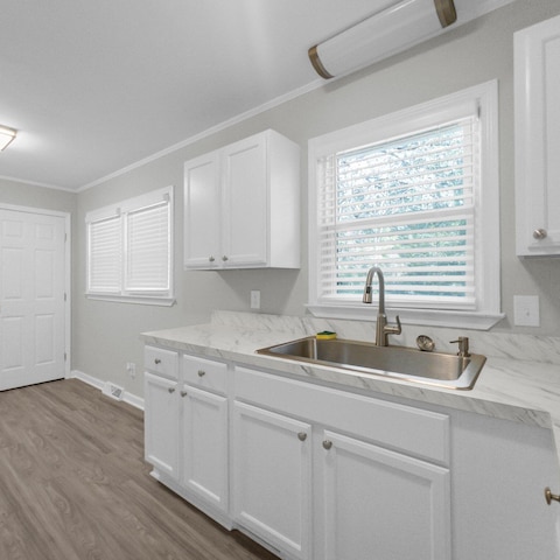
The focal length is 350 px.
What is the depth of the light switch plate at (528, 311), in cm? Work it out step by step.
Endpoints: (526, 295), (526, 327)
Real size: about 13.4 cm
Size in pixels = 327 - 295 = 32 px
Distance from the camera = focal length * real size / size in pixels = 350 * 13.4 / 32 = 146.6 cm
